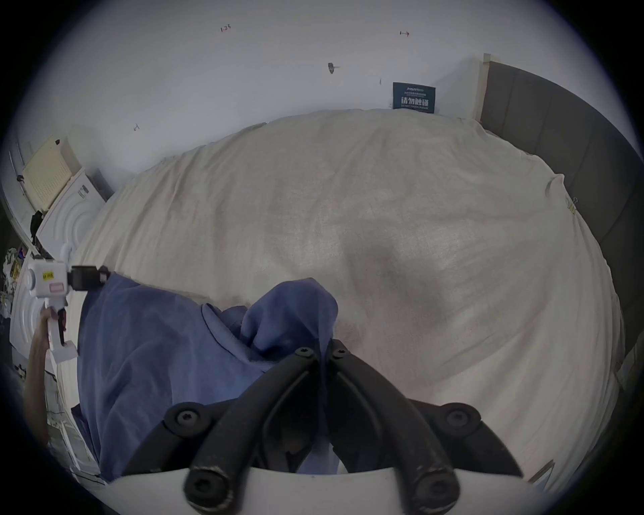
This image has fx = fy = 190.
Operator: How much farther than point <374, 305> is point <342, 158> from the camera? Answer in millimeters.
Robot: 147
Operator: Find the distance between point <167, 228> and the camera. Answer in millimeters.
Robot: 276
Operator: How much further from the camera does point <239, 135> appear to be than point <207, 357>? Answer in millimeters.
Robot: 368
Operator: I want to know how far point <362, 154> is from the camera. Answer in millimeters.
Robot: 307
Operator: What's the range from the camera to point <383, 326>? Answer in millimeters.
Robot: 148
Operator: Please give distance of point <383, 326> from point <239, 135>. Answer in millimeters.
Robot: 675
